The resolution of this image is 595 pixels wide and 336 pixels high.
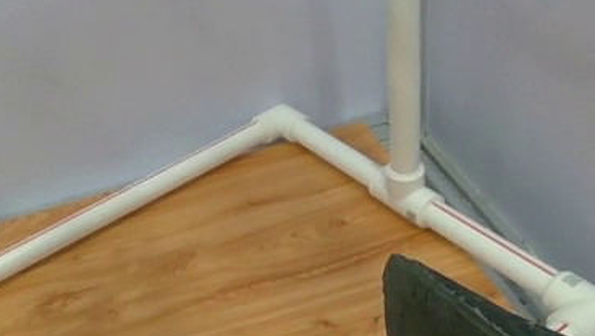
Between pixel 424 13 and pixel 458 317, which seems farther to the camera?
pixel 424 13

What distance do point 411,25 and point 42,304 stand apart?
1.315 feet

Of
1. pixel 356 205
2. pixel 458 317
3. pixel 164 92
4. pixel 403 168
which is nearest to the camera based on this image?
pixel 458 317

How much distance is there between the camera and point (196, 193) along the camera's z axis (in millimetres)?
722

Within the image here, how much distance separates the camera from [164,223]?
68.8cm

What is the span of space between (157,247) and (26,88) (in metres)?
0.216

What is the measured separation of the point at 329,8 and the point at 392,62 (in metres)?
0.196

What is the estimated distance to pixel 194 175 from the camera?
0.733 meters

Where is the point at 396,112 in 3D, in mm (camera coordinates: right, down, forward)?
(80, -46, 605)

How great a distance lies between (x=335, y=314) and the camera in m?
0.578

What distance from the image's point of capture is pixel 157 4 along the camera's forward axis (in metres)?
0.683

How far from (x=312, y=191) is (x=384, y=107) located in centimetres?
18.4

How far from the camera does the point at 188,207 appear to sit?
2.310 feet

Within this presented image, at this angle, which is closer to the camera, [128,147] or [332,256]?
[332,256]

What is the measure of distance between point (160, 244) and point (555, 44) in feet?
1.244

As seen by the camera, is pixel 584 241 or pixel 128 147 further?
pixel 128 147

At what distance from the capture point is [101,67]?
0.696 m

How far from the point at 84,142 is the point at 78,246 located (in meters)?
0.125

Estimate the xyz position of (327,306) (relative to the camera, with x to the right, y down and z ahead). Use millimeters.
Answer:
(22, 115, 585)

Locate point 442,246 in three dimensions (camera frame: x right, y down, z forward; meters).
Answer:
(0.122, 0.069, 0.631)

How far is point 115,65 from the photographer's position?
0.702 m

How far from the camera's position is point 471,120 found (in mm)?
718

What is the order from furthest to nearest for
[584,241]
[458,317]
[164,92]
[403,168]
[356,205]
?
[164,92] > [356,205] > [403,168] > [584,241] > [458,317]
